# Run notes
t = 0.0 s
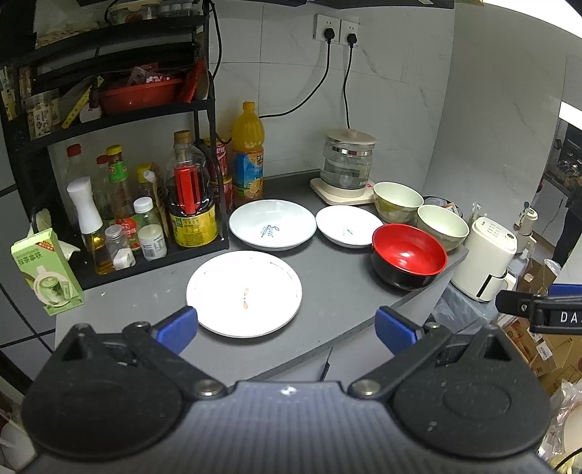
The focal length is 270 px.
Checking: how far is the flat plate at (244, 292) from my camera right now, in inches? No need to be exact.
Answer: 20 inches
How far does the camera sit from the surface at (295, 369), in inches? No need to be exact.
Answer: 18 inches
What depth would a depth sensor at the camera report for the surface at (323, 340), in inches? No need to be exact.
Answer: 17 inches
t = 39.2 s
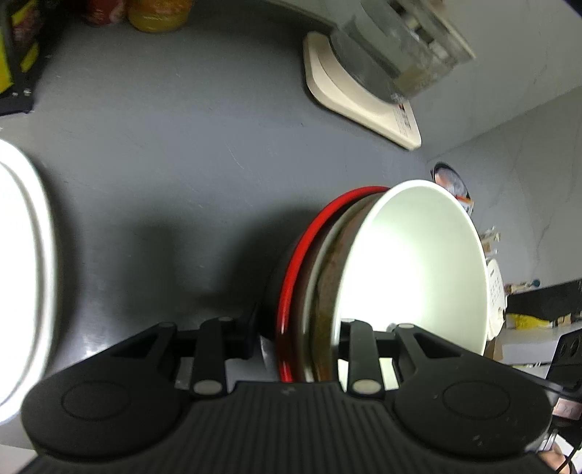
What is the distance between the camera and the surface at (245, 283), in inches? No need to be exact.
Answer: 9 inches
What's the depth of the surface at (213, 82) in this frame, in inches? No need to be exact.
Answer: 10 inches
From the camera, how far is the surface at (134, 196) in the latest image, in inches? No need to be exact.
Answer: 7 inches
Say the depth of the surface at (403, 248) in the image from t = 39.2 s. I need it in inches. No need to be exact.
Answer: 8 inches
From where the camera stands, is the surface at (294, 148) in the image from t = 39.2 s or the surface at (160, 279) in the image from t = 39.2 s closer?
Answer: the surface at (160, 279) in the image from t = 39.2 s
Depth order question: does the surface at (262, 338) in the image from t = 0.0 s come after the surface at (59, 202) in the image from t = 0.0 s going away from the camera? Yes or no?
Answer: no
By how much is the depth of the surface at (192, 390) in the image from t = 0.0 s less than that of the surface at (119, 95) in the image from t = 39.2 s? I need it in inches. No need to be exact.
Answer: 5 inches
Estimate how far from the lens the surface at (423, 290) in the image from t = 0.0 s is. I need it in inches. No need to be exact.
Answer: 24 inches
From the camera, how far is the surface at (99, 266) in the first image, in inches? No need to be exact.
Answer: 19 inches
